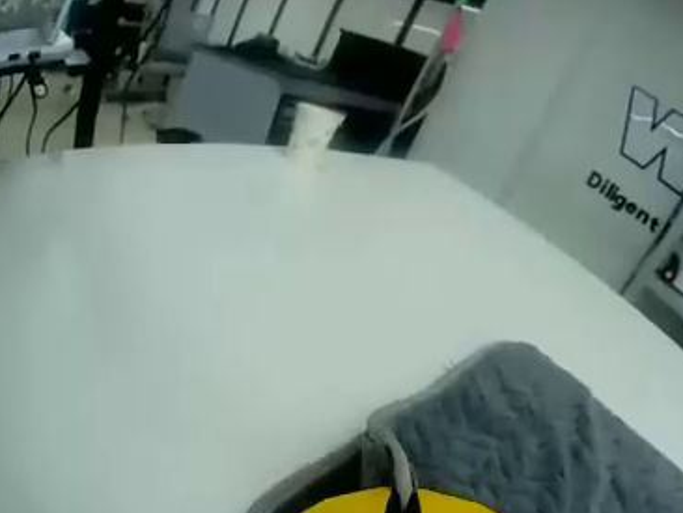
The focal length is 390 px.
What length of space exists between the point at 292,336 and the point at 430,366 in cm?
10.5

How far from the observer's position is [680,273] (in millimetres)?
1439

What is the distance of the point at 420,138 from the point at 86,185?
245.0 centimetres

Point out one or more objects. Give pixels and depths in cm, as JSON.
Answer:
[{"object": "cup", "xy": [314, 129], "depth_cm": 56.6}, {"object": "towel", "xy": [592, 491], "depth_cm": 19.4}]

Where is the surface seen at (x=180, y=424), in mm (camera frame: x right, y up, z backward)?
(-85, -81, -175)

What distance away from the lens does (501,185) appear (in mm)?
2348

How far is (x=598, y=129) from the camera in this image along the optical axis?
1929mm

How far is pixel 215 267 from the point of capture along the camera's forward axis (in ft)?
0.983

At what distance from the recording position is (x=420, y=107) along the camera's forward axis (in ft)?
7.952

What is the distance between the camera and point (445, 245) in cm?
50.7

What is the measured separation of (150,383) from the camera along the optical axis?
18.9cm

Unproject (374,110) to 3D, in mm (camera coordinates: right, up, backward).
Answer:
(188, 947, -2427)

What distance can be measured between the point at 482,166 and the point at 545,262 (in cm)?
191.6

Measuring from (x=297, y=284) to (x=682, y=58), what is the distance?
8.632 feet

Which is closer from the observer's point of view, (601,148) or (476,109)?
(601,148)

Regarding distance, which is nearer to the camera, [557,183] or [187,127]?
[557,183]

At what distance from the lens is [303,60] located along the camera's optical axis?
2673 millimetres

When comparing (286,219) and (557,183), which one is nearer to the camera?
(286,219)
